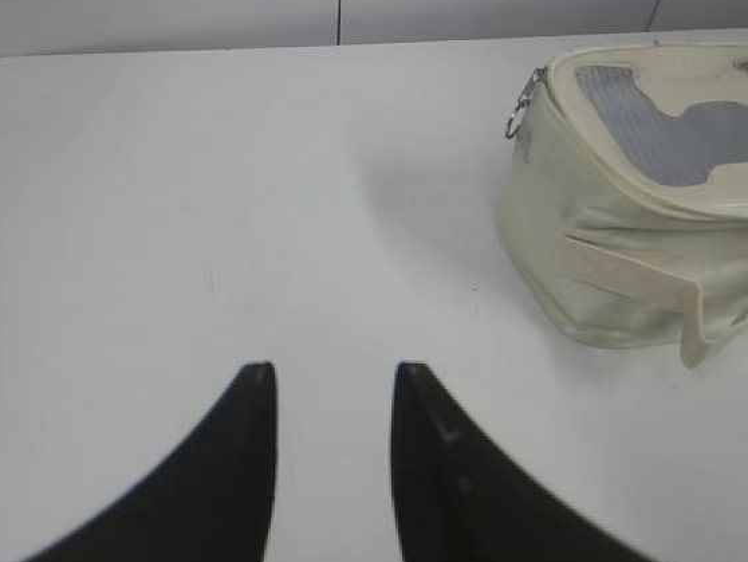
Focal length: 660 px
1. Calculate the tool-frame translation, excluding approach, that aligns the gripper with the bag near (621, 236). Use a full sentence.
To center the bag near (621, 236) on the tool axis, the gripper moves 17.1 centimetres right and 6.7 centimetres down.
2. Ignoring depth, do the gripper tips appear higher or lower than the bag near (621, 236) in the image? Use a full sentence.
The gripper tips are lower in the image.
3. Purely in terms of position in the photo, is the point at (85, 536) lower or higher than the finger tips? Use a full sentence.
In the photo, the point at (85, 536) appears lower than the finger tips.
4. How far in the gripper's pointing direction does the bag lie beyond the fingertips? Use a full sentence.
Along the tool axis, the bag sits beyond the tool tip by 25.9 centimetres.
